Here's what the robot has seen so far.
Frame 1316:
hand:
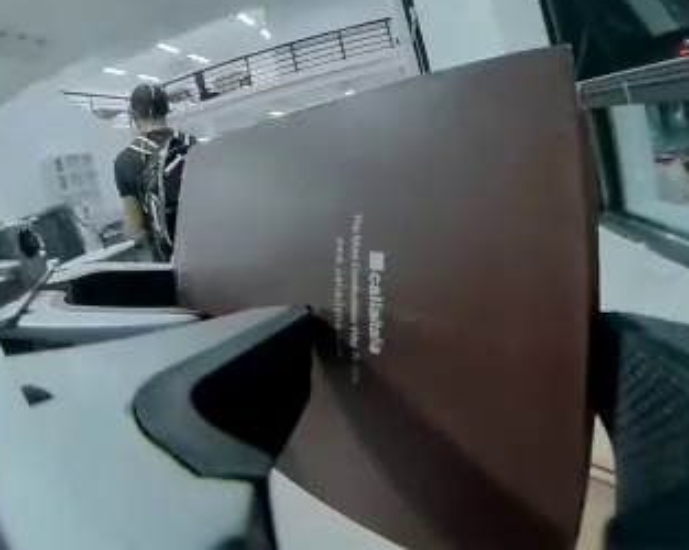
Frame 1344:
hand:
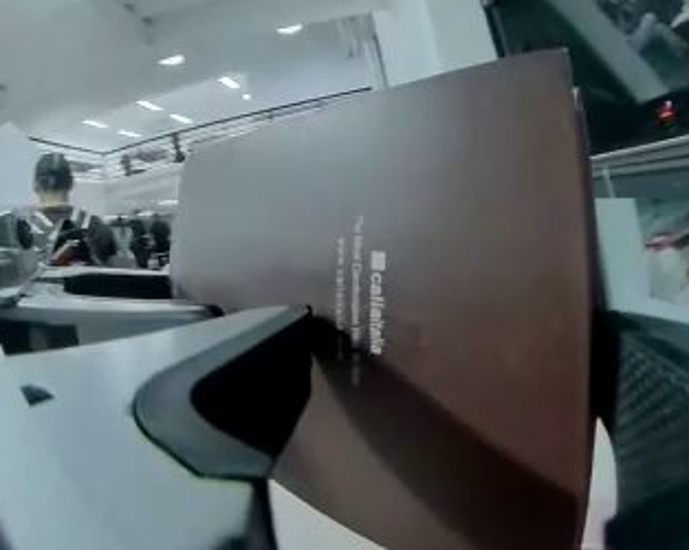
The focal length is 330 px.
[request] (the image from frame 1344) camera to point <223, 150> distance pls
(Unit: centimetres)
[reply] Roughly 17.0 centimeters.
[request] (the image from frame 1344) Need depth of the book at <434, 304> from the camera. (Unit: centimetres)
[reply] Roughly 10.1 centimeters.
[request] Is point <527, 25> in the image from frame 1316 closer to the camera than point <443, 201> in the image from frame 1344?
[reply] No.
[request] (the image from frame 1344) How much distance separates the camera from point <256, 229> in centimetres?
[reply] Roughly 15.2 centimeters.
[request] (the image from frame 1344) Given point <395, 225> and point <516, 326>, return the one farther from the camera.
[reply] Point <395, 225>.
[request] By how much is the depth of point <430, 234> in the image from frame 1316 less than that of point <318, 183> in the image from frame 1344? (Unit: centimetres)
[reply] 2.7 centimeters.
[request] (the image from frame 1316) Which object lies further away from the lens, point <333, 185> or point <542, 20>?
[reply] Point <542, 20>.
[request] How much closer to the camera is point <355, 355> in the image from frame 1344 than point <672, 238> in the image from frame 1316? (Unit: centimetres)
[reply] 76.9 centimeters.
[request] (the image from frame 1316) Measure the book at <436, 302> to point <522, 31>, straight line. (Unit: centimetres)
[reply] Roughly 158.2 centimeters.
